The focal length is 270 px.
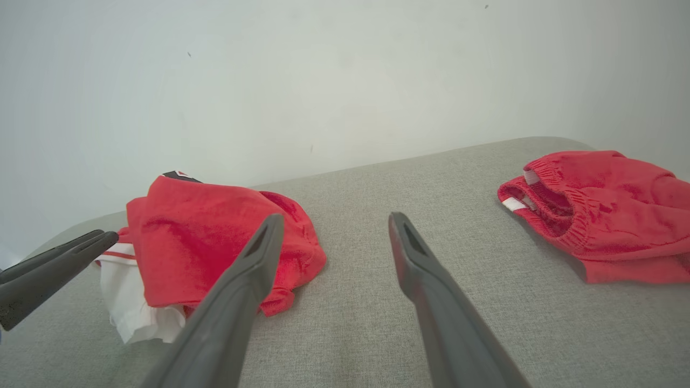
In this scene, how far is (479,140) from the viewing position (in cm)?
58.6

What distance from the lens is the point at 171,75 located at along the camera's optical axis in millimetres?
536

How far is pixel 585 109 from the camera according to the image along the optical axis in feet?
1.763

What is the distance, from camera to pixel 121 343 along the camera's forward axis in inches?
9.48

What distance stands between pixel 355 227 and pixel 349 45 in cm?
39.1

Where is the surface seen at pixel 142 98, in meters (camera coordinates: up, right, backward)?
(0.256, -0.453, -0.561)

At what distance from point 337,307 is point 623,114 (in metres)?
0.749

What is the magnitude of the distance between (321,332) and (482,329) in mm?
174

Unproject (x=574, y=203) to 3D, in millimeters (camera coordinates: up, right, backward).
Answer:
(8, 188, -209)

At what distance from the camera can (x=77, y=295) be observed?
311 mm

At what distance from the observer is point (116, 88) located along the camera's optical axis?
55.1cm

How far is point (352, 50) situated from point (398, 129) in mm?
183

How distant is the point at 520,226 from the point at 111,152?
0.869 meters

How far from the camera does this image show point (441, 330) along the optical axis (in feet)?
0.215

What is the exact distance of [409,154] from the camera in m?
0.611

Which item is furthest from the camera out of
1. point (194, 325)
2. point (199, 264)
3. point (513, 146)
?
point (513, 146)

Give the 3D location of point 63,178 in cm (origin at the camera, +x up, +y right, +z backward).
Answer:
(9.6, -77.8, -67.8)

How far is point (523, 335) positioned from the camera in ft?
0.590

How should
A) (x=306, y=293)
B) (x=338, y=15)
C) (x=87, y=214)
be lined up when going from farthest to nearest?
(x=87, y=214) > (x=338, y=15) > (x=306, y=293)

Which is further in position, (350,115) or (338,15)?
(350,115)

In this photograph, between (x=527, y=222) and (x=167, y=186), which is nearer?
(x=167, y=186)

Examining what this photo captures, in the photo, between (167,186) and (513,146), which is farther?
(513,146)

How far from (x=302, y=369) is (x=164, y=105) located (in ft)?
2.093
